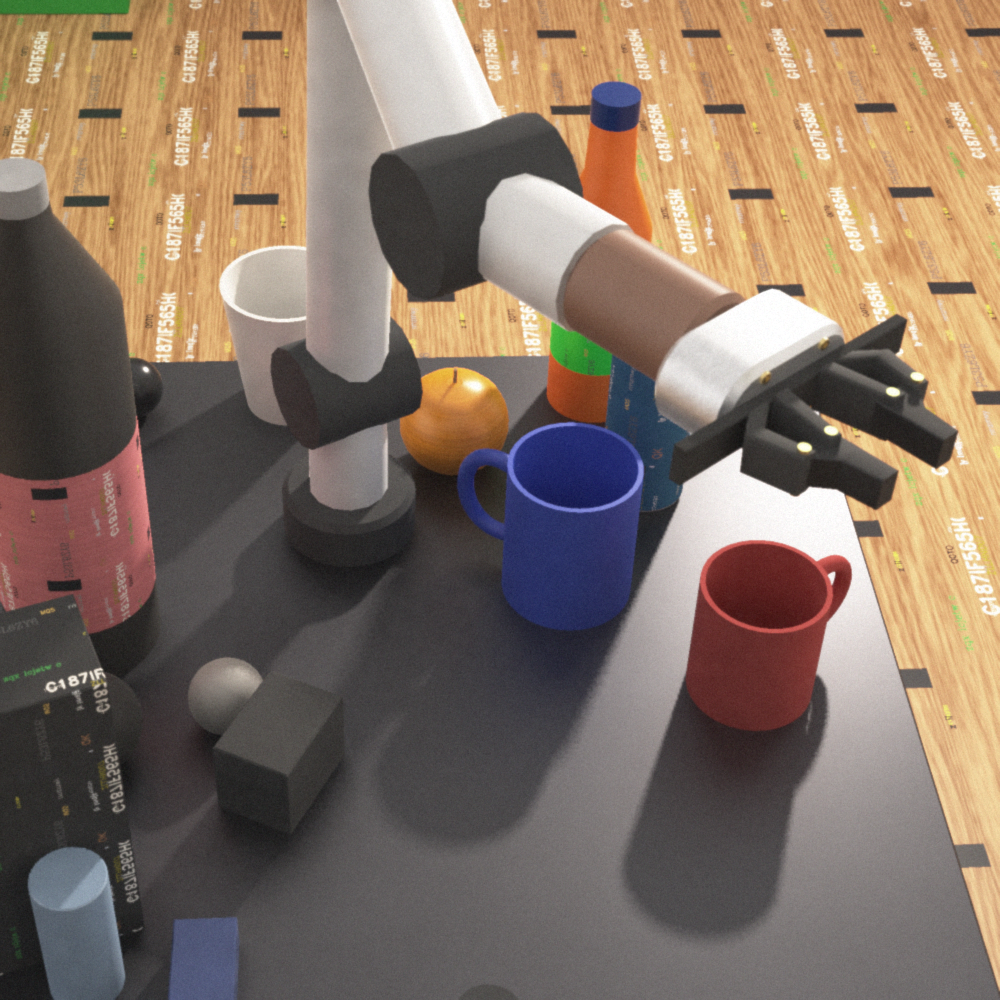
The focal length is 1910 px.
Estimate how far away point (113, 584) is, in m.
1.045
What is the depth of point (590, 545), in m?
1.084
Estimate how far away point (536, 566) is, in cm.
110.2
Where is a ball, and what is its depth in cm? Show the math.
Pixel: (221, 692)
Edge pixels: (197, 720), (241, 660)
Size in pixels = sqrt((241 - 197)^2 + (720 - 660)^2) = 74 px
True size ≈ 4.0 cm
Depth = focal length * true size / size in pixels = 1910 * 4.0 / 74 = 103.2 cm
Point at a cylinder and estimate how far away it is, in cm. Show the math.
Pixel: (77, 925)
Edge pixels: (38, 932), (115, 919)
Size in pixels = sqrt((115 - 38)^2 + (932 - 919)^2) = 78 px
True size ≈ 3.5 cm
Depth = focal length * true size / size in pixels = 1910 * 3.5 / 78 = 85.7 cm
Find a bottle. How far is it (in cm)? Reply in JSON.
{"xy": [69, 432], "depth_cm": 96.4}
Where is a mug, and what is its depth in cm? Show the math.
Pixel: (755, 659)
Edge pixels: (743, 729), (783, 543)
Size in pixels = sqrt((783 - 743)^2 + (729 - 543)^2) = 190 px
True size ≈ 10.8 cm
Depth = focal length * true size / size in pixels = 1910 * 10.8 / 190 = 108.6 cm
